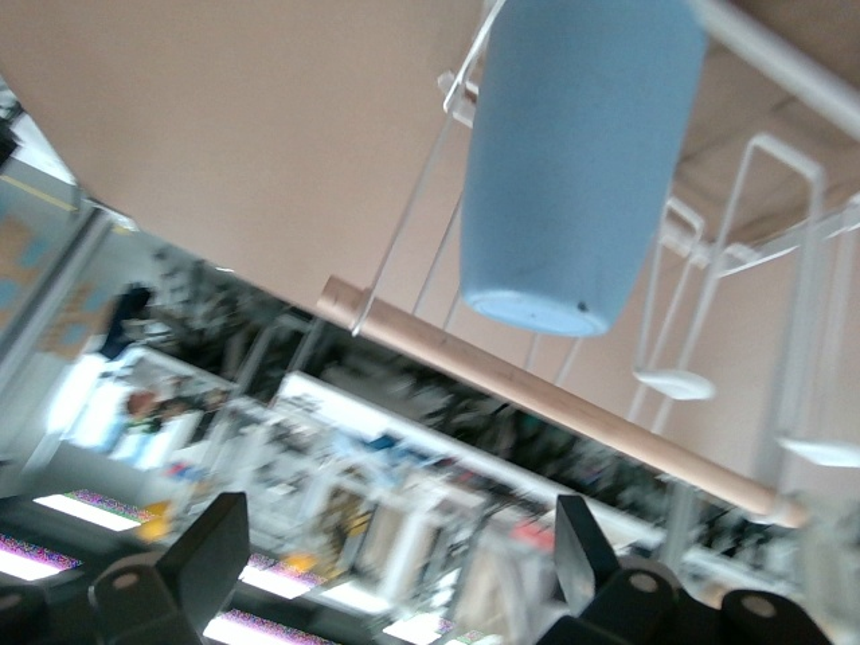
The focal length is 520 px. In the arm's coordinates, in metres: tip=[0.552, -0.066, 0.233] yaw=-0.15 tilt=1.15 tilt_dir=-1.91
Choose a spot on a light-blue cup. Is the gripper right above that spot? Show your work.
Light-blue cup: pixel (578, 161)
Spot straight below the gripper: (597, 19)
Offset right in the image ≈ 0.013 m, ignoring height (the point only appears left of the landing spot because of the viewpoint)
Offset up in the image ≈ 0.047 m, ignoring height (the point only appears below the landing spot because of the viewpoint)
Image right, in the arm's axes = (cos(yaw), sin(yaw)) = (cos(-0.15), sin(-0.15)) = (0.989, -0.149)
Image up, in the arm's axes = (-sin(yaw), cos(yaw)) = (0.149, 0.989)
Move = offset right × image right + offset up × image up = 0.013 × (0.989, -0.149) + 0.047 × (0.149, 0.989) = (0.020, 0.045) m
Target = tip + move = (0.552, -0.066) + (0.020, 0.045) = (0.572, -0.021) m
Distance to move = √(0.020² + 0.045²) = 0.049 m
Lined up (within 0.02 m)? 0.049 ≥ 0.02, so no
